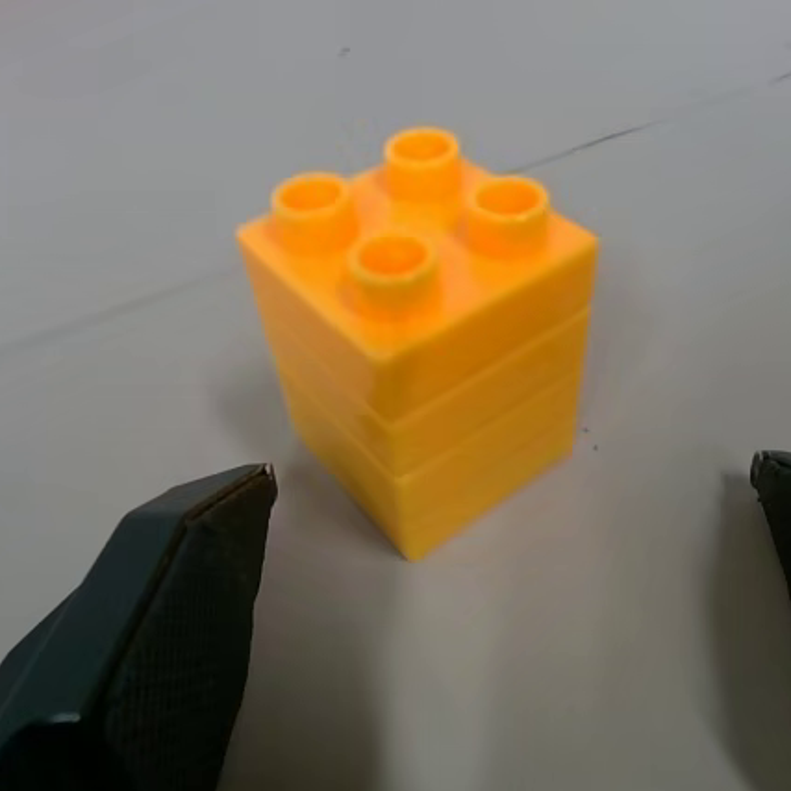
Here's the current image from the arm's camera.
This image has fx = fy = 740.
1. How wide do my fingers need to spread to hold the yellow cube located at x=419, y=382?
~47 mm
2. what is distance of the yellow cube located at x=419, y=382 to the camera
~82 mm
